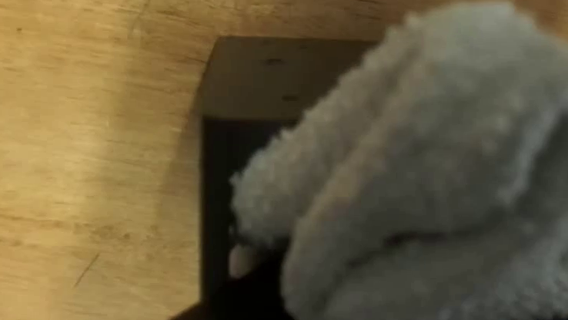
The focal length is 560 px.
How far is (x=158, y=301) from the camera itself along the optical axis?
10.28 inches

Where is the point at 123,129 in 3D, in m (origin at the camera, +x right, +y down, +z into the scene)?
(-0.065, -0.013, 0.235)

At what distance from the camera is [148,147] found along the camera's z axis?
9.39 inches

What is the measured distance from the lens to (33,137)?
0.233 metres

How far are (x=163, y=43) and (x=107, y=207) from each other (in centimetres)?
7.4

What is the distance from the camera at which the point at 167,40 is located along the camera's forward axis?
22.5cm

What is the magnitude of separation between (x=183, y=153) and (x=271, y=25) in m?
0.065

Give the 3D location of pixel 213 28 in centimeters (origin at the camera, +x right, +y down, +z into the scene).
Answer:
(-2.8, -5.3, 22.5)

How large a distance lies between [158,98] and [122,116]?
1.7 cm

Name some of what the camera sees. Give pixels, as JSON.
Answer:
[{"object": "soft white terry towel", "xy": [475, 173]}]

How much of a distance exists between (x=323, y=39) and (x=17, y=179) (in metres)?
0.137

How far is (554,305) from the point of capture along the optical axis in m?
0.082

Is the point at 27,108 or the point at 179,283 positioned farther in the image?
the point at 179,283

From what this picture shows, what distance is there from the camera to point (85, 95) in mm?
229

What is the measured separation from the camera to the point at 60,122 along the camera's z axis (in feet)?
0.761

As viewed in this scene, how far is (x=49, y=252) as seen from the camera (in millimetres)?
249
